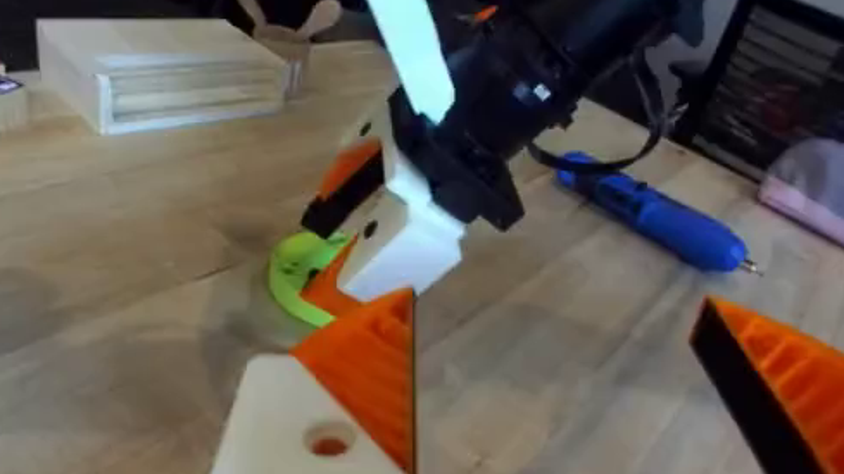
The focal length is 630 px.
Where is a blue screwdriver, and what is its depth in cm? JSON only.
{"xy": [663, 219], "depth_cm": 62.1}
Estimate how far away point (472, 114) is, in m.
0.30
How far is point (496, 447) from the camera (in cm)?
37.3
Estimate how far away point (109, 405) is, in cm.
32.3
